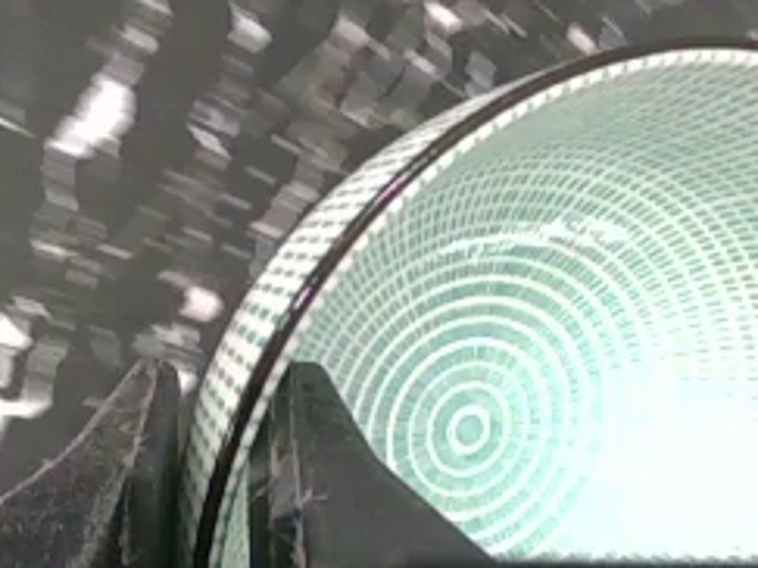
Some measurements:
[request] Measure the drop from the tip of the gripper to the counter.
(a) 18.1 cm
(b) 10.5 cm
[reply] a
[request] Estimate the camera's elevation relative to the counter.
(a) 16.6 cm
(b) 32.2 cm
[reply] b
